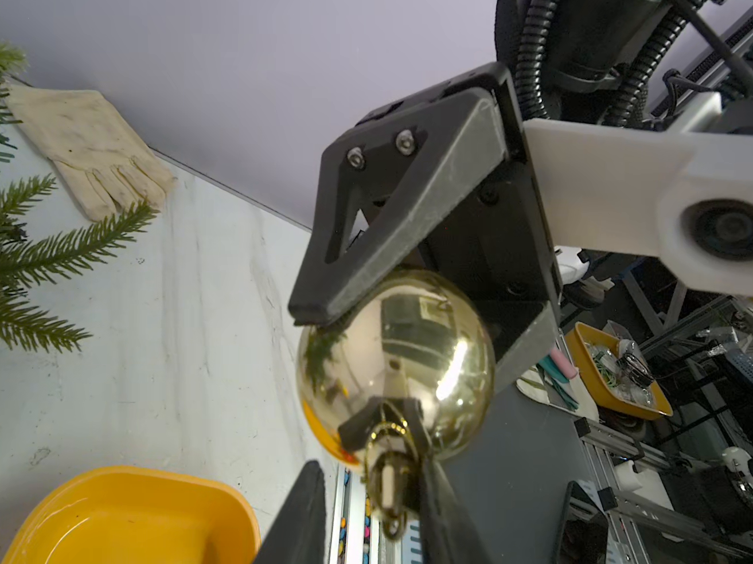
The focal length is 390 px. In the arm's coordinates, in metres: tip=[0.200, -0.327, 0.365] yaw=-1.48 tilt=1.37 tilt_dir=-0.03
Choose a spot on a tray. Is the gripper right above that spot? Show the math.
Tray: at (135, 538)
Going straight down, the gripper lands at: (377, 481)
Error right in the image ≈ -0.037 m
Error up in the image ≈ 0.067 m, ignoring height (the point only appears below the landing spot because of the viewpoint)
Image right, in the arm's axes = (cos(yaw), sin(yaw)) = (cos(-1.48), sin(-1.48)) = (0.091, -0.996)
Image up, in the arm's axes = (-sin(yaw), cos(yaw)) = (0.996, 0.091)
Move = error right * image right + error up * image up = -0.037 * (0.091, -0.996) + 0.067 * (0.996, 0.091) = (0.063, 0.043) m
Target = tip + move = (0.200, -0.327) + (0.063, 0.043) = (0.263, -0.284) m
Distance to move = sqrt(0.063^2 + 0.043^2) = 0.076 m
Lined up (within 0.02 m)? 0.076 >= 0.02, so no
